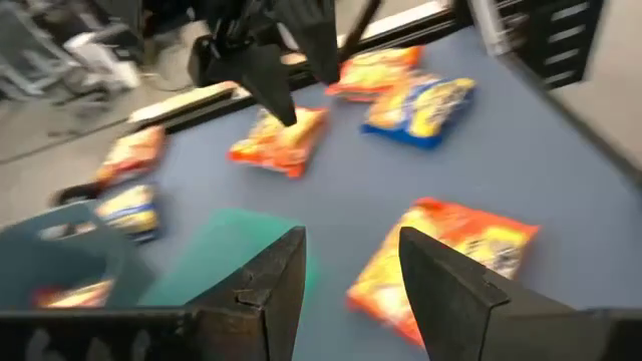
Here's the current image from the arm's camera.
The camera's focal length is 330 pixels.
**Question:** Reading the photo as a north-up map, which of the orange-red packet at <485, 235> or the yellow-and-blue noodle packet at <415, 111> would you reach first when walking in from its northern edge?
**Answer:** the yellow-and-blue noodle packet

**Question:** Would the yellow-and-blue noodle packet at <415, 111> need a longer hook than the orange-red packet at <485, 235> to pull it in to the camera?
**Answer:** yes

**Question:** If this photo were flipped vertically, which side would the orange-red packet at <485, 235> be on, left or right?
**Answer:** right

